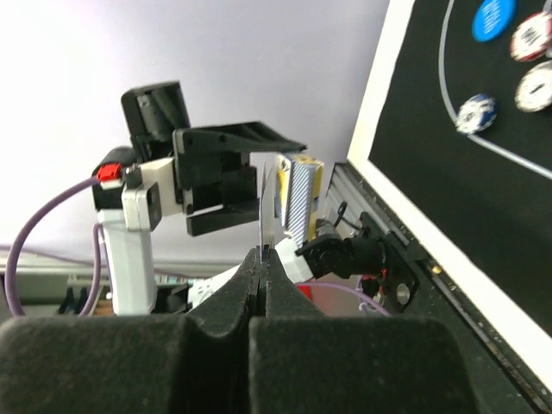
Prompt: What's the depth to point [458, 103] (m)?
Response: 0.420 m

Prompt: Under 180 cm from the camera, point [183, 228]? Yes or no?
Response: Yes

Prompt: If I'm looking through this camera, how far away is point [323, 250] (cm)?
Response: 51.1 cm

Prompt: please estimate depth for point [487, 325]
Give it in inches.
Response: 14.5 in

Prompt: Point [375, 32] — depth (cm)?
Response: 66.0 cm

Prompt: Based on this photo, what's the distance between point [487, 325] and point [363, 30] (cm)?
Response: 56.0 cm

